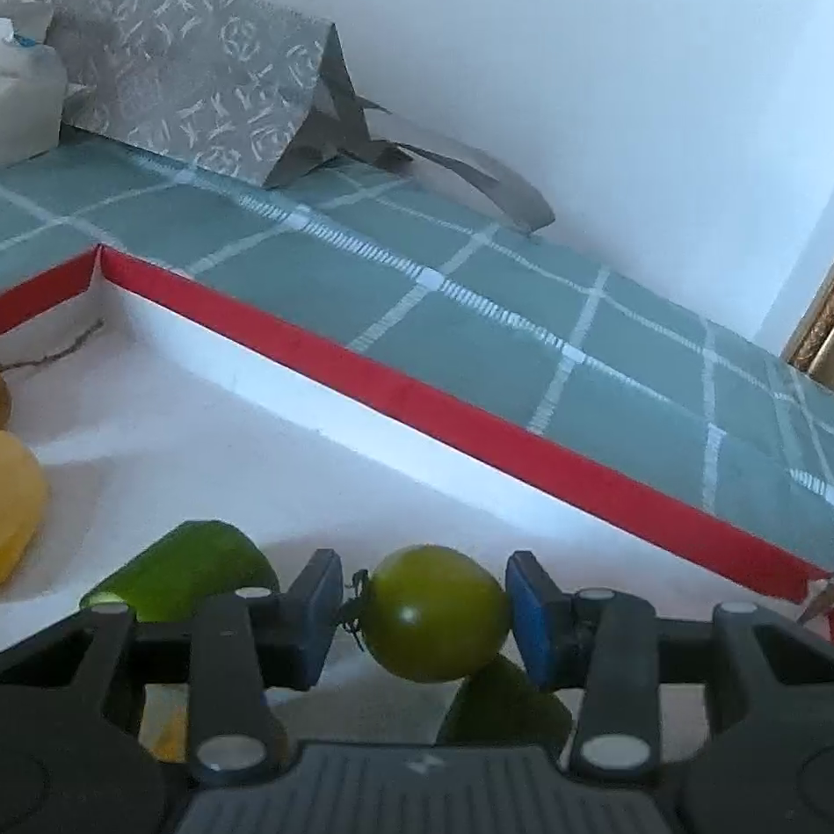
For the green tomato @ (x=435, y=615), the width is 30 millimetres.
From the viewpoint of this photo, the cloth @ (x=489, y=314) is 360 millimetres away.
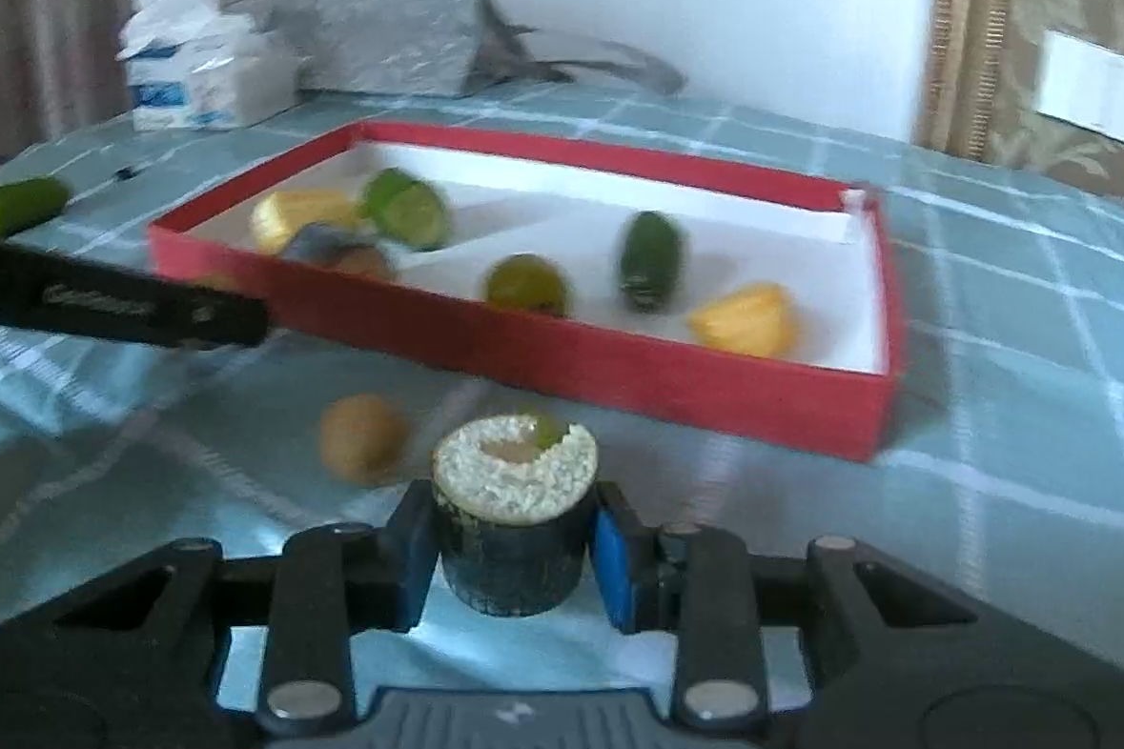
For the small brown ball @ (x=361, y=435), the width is 26 millimetres.
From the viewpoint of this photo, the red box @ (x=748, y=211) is 371 millimetres away.
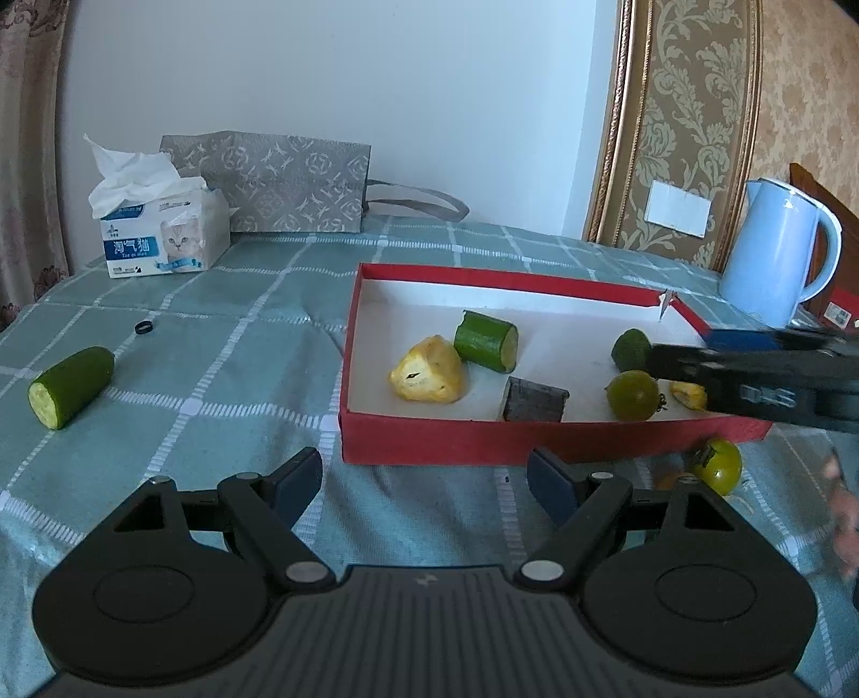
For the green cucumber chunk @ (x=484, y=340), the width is 43 millimetres.
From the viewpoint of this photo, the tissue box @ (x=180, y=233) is 333 millimetres away.
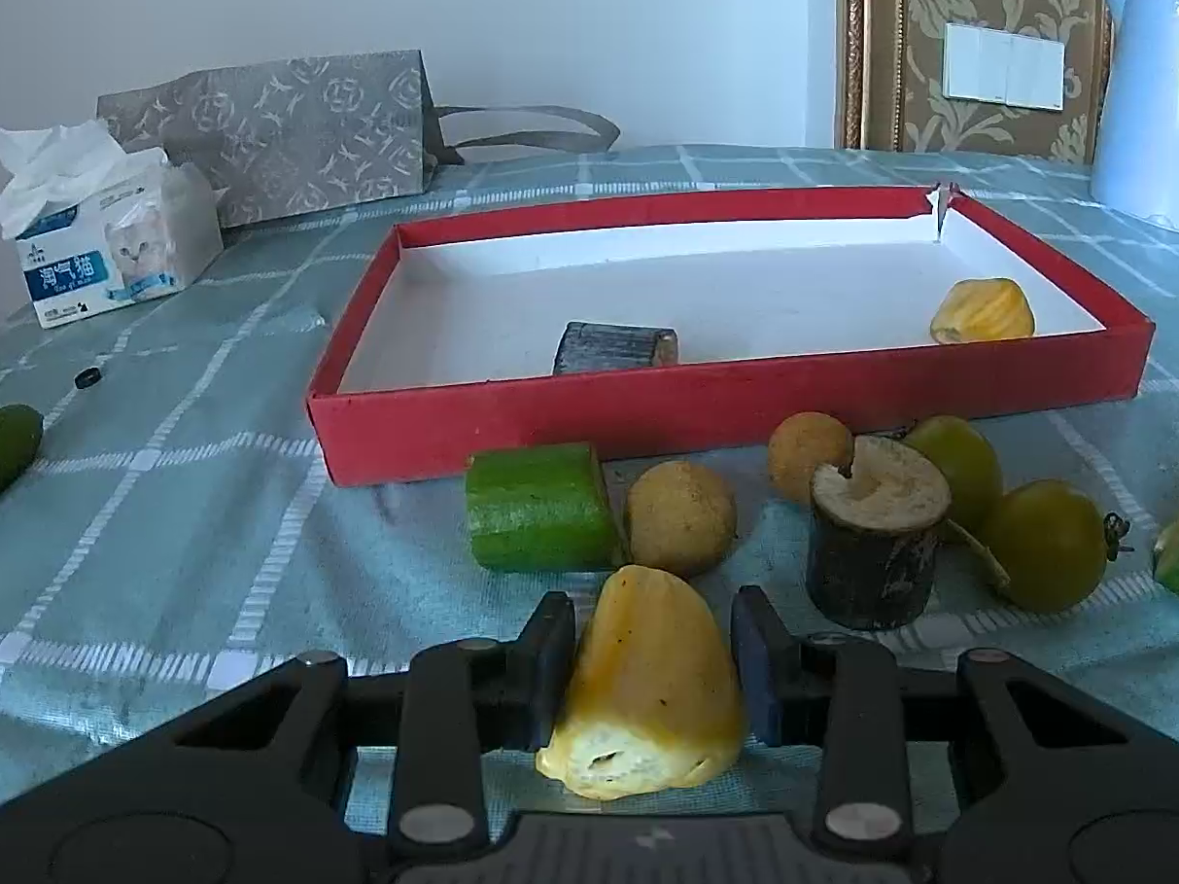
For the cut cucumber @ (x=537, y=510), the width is 34 millimetres.
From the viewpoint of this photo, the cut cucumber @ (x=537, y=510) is 172 millimetres away.
